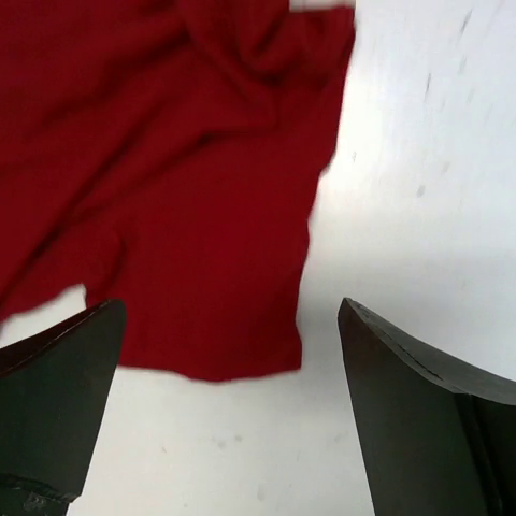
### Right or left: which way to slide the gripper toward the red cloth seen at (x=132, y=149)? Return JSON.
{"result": "left"}

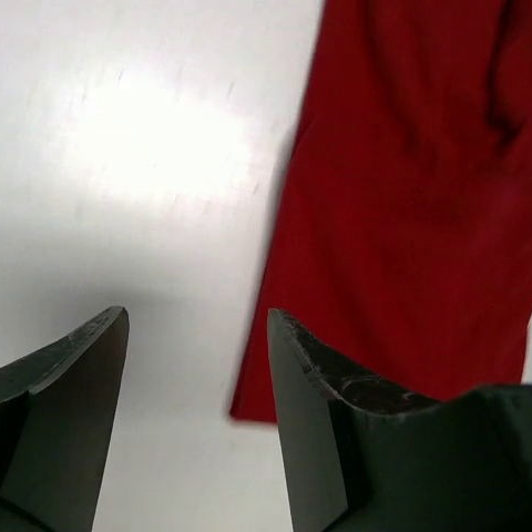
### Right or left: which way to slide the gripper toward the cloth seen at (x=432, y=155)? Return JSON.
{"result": "right"}

